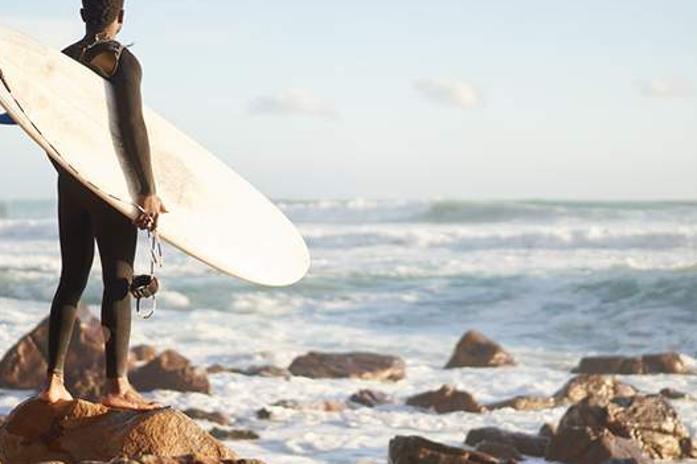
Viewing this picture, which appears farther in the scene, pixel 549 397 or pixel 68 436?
pixel 549 397

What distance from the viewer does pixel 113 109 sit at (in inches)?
185

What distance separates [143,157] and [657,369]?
34.4 feet

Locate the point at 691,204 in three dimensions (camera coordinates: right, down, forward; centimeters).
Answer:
(1303, -106, 4577)

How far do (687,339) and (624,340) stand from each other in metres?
0.94

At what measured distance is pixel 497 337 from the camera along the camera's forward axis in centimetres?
1844

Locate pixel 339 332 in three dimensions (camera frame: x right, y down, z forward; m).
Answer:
(-0.15, 1.60, 19.04)

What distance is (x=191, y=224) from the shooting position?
4964mm

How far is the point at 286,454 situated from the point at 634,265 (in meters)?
18.9

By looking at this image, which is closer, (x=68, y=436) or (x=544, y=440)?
(x=68, y=436)

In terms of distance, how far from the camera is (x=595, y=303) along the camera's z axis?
71.0 ft

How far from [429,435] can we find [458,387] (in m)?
2.74

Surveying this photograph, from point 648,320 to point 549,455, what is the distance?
11.7 metres

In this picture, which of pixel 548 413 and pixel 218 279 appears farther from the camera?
pixel 218 279

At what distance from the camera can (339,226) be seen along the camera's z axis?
40.2m

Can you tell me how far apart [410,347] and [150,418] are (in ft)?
42.8

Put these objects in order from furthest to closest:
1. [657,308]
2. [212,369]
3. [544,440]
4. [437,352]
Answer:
1. [657,308]
2. [437,352]
3. [212,369]
4. [544,440]

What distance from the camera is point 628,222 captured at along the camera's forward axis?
124 ft

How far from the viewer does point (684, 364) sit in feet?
47.3

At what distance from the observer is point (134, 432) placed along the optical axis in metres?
4.39

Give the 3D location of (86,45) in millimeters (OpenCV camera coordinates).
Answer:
(-1050, -748, 4741)

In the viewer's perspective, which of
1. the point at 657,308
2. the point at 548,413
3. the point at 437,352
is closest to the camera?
the point at 548,413

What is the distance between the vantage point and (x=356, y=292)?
24.1m
